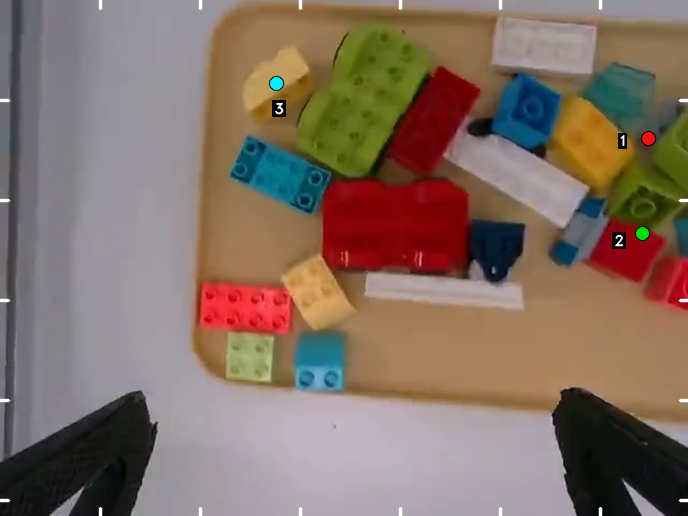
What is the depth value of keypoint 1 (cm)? Estimated at 27.8 centimeters.
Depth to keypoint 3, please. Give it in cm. Roughly 26.9 centimeters.
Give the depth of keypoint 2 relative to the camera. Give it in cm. 26.6 centimeters, roughly.
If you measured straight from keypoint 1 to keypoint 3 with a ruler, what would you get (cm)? My estimate is 24.9 centimeters.
